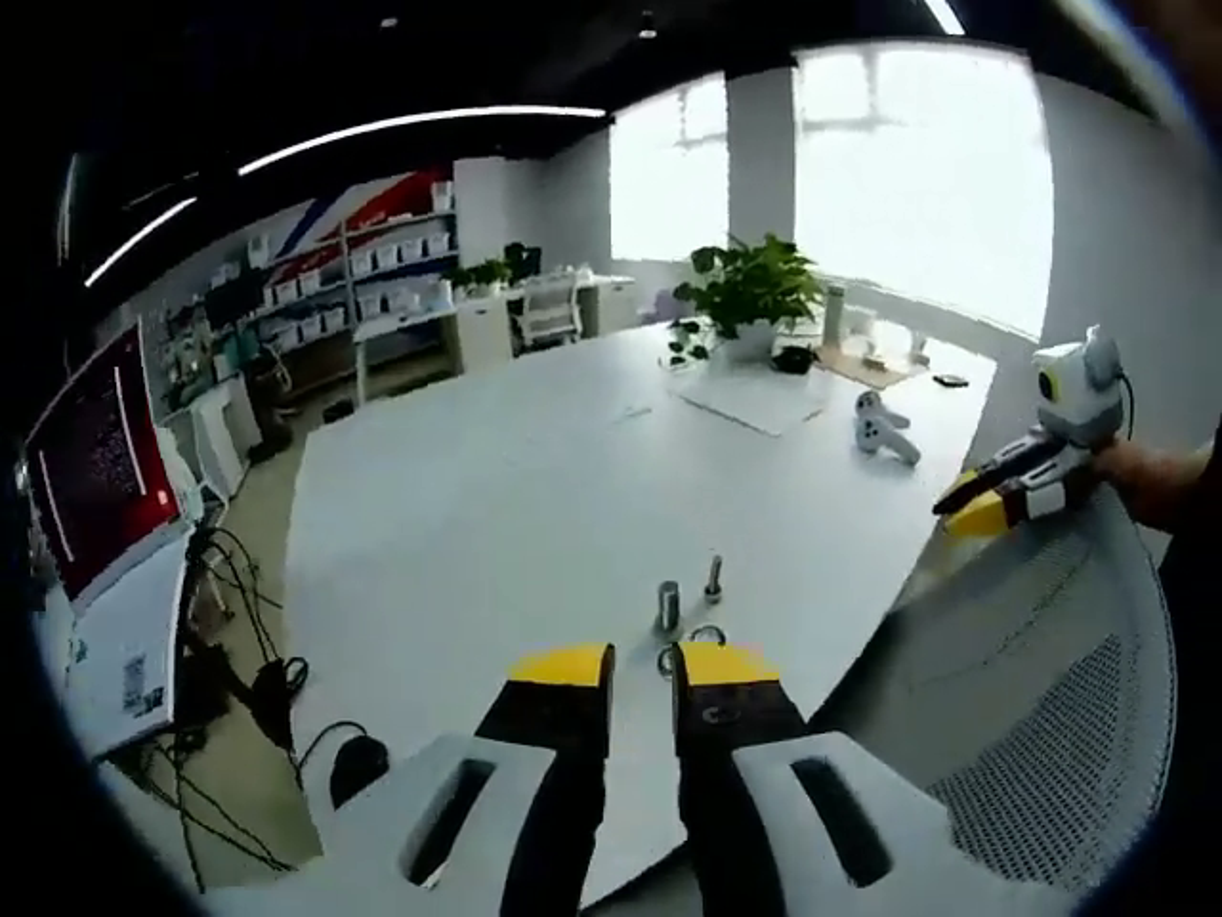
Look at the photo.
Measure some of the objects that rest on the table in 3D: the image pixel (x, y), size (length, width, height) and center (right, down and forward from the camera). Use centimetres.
1. metal cylinder: [667, 619]; [2.7, 1.4, 6.7]; [5.0, 14.1, 35.7] cm

